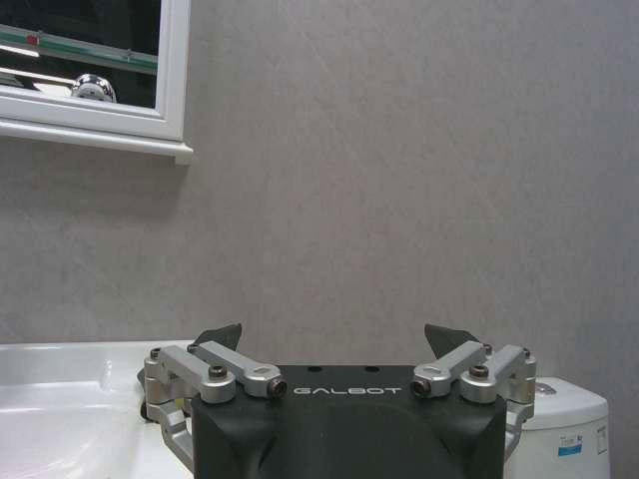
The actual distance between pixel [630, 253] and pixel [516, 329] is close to 516 mm.
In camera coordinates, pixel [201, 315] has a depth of 801 mm.
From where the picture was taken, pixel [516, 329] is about 1097 mm away.
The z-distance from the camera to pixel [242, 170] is 817 mm.
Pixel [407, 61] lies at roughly 941 mm from the camera.
